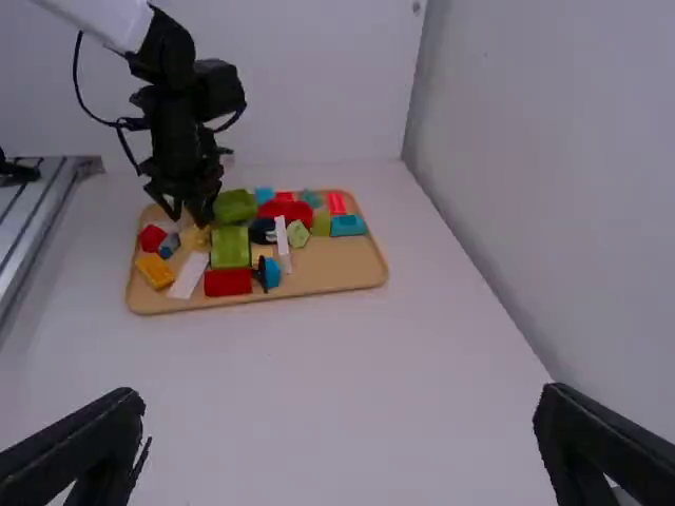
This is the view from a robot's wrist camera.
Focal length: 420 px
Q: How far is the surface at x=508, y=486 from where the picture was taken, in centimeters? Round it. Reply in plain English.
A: From the lens, the surface at x=508, y=486 is about 42 centimeters away.
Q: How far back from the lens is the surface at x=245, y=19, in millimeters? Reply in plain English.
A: The surface at x=245, y=19 appears at a camera distance of 699 millimeters.
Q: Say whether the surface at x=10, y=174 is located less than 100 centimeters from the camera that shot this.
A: Yes.
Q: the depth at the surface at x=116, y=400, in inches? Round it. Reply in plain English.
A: Seen from the camera, the surface at x=116, y=400 lies at a depth of 3 inches.
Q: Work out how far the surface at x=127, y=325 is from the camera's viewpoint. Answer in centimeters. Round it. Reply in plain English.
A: Along the camera's viewing axis, the surface at x=127, y=325 is 54 centimeters out.
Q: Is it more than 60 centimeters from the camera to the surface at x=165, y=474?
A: No.
